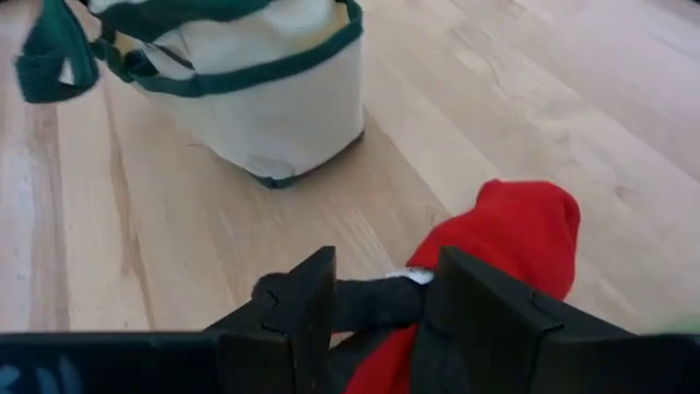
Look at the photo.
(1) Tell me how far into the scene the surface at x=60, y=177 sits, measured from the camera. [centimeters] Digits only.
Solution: 27.6
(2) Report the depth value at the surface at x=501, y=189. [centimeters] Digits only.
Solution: 17.6
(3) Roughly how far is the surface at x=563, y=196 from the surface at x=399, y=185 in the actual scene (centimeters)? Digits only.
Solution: 10.1
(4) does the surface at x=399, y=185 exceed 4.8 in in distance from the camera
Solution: yes
